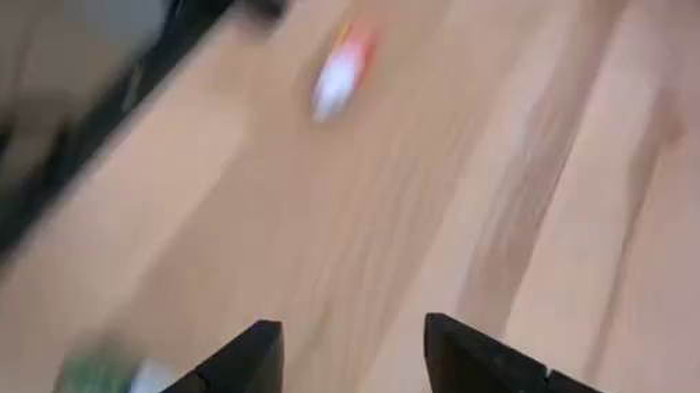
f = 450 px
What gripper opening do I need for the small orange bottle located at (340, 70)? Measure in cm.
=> 2 cm
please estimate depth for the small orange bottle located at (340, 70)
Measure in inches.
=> 8 in
